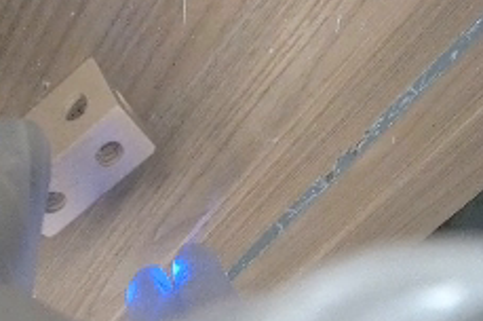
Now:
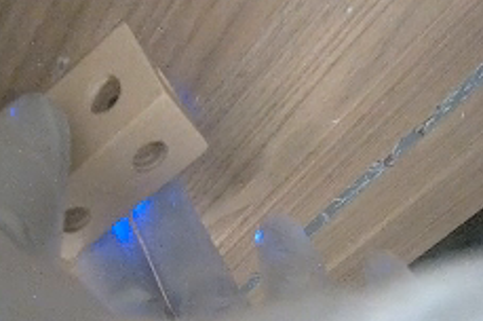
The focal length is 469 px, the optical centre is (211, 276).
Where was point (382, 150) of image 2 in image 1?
[323, 167]
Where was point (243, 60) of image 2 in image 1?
[188, 87]
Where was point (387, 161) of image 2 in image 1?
[329, 177]
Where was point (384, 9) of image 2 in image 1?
[302, 50]
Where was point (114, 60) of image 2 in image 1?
[83, 83]
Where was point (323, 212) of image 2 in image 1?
[277, 221]
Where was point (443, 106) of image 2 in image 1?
[372, 130]
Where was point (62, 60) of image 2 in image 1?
[45, 83]
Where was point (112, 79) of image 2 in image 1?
[82, 96]
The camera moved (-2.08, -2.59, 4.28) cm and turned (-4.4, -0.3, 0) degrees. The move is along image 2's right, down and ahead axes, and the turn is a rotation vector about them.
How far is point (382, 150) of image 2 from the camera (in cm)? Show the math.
In image 1: (323, 167)
Lens distortion: small, but non-square pixels can throw off triangulation
Depth ~ 27.3 cm
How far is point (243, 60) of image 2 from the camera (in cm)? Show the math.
In image 1: (188, 87)
Lens distortion: small, but non-square pixels can throw off triangulation
Depth ~ 16.8 cm
